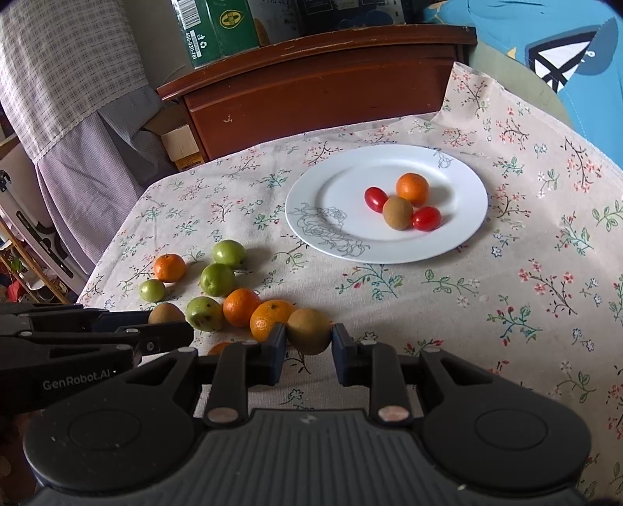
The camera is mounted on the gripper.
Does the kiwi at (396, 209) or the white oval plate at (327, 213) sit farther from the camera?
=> It would be the white oval plate.
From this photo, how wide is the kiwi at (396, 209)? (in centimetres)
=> Just about 2.6 cm.
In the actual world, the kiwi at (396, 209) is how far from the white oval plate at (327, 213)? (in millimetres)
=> Close to 75 mm.
